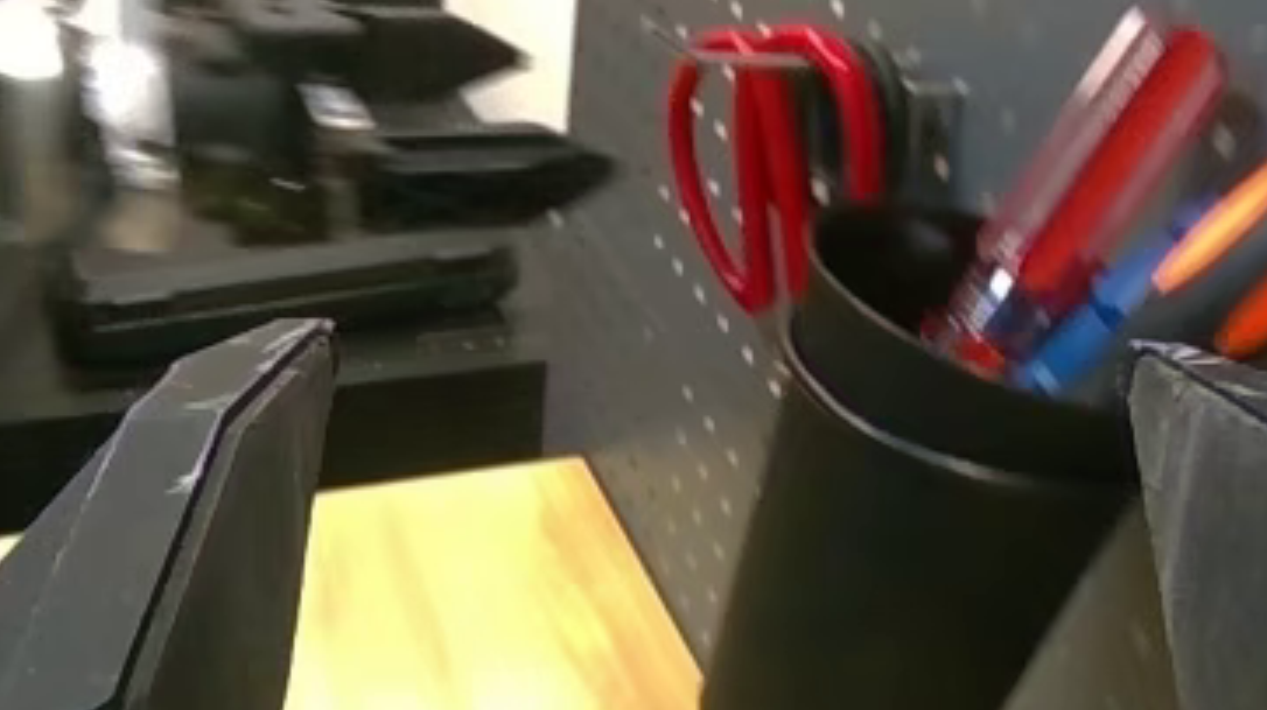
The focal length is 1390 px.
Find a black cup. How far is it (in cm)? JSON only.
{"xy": [922, 512], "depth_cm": 24.5}
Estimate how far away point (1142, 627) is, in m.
0.34
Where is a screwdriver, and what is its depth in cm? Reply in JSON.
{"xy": [1104, 166], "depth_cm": 27.6}
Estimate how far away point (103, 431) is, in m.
0.91
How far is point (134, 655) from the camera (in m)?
0.08
